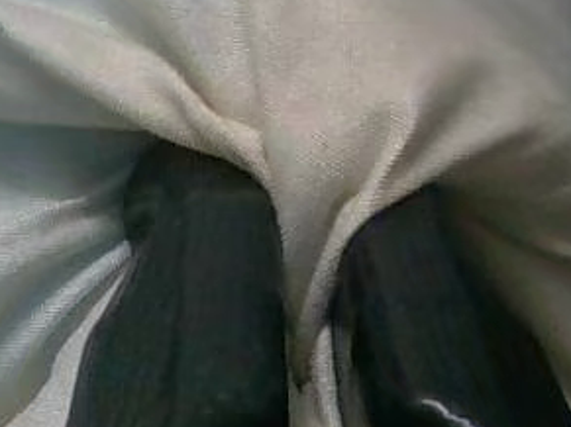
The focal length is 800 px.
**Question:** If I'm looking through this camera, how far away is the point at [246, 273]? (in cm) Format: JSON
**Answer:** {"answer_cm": 6.8}

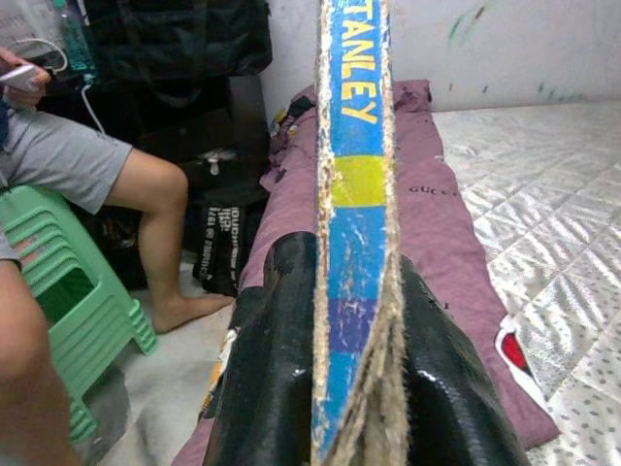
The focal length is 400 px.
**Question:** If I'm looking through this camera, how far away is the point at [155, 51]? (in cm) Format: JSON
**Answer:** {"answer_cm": 95.2}

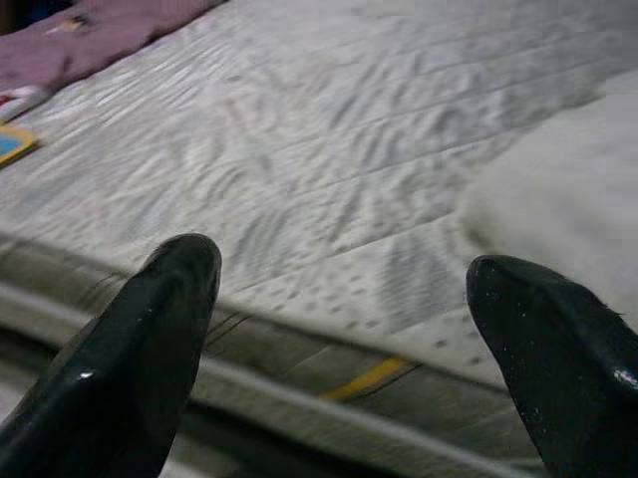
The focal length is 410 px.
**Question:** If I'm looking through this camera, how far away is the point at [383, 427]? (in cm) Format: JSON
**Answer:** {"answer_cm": 32.7}

